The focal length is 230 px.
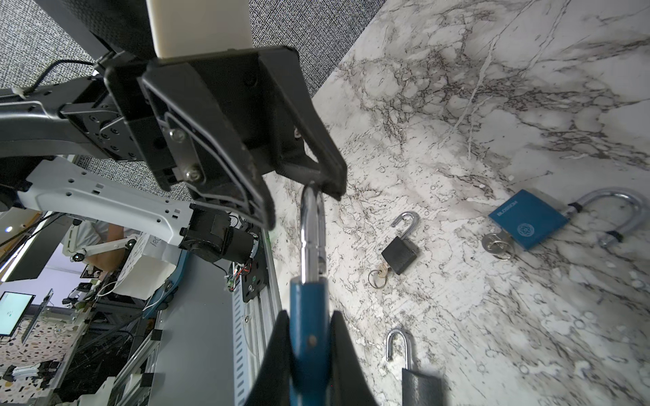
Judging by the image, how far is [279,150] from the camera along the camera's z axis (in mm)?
136

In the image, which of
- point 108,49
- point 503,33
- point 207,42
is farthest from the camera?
point 503,33

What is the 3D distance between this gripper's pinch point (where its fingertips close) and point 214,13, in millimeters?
140

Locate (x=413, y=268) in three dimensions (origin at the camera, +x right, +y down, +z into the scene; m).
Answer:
(0.107, 0.075, 0.247)

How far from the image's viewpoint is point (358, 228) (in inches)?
12.69

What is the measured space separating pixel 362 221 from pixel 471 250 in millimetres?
136

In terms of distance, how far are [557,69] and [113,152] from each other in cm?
44.5

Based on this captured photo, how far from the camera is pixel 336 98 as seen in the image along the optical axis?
0.52 metres

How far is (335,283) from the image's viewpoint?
12.28 inches

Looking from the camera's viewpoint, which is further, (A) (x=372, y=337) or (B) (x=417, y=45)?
(B) (x=417, y=45)

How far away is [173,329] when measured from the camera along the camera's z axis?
24.96 inches

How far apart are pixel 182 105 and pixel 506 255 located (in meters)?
0.26

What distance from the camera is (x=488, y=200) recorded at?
22.3 centimetres

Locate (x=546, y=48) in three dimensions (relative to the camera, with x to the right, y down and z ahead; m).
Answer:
(0.247, -0.147, 0.242)

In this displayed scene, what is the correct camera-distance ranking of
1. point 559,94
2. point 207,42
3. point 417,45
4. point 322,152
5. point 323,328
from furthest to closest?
point 417,45 → point 559,94 → point 207,42 → point 322,152 → point 323,328

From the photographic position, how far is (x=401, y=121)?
1.140 ft

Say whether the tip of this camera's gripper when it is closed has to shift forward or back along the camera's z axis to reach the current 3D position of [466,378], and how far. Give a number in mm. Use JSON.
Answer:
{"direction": "forward", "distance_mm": 88}

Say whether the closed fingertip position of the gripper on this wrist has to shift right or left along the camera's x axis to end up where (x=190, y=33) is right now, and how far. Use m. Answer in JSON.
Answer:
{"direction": "left", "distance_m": 0.058}

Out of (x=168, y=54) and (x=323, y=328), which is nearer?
(x=323, y=328)

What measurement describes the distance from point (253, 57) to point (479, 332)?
0.25 meters

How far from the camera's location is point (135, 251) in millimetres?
810

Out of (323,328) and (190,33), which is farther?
(190,33)

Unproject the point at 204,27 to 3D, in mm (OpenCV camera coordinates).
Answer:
(-53, -75, 109)

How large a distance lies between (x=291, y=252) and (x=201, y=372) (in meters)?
0.30

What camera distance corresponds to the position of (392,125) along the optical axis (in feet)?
1.17

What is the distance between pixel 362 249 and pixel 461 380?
5.91 inches

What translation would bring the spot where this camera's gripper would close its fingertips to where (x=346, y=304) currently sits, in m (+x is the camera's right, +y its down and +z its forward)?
(0.041, 0.079, 0.192)
